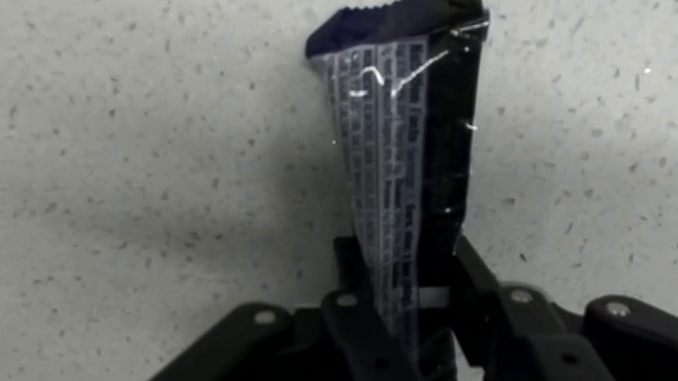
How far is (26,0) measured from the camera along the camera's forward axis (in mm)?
156

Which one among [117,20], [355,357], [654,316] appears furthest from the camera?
[117,20]

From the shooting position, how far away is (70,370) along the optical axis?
7.50 inches

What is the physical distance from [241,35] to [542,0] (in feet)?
0.267

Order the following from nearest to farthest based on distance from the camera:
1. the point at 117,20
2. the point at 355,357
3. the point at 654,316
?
1. the point at 355,357
2. the point at 654,316
3. the point at 117,20

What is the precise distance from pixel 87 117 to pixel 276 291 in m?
0.079

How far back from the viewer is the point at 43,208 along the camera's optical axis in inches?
6.84

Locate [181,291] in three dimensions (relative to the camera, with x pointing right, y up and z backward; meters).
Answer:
(-0.052, -0.033, -0.182)

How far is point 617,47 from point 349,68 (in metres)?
0.078

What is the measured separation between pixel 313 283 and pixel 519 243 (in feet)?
0.212

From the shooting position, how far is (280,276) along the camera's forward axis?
0.181 metres

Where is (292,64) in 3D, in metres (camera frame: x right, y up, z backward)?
(-0.013, 0.035, -0.162)

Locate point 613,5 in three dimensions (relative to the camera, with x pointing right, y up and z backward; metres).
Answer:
(0.072, 0.049, -0.158)

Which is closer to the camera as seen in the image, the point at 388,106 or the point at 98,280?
the point at 388,106

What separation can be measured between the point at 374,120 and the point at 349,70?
0.013 meters

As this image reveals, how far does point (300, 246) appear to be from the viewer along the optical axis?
0.178 meters

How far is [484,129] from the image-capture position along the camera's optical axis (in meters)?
0.167

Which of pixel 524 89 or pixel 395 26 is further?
pixel 524 89

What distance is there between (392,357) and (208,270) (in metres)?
0.096

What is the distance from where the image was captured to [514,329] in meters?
0.112

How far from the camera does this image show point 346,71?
0.134m

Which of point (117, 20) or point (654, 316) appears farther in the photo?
point (117, 20)

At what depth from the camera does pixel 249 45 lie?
0.526 feet
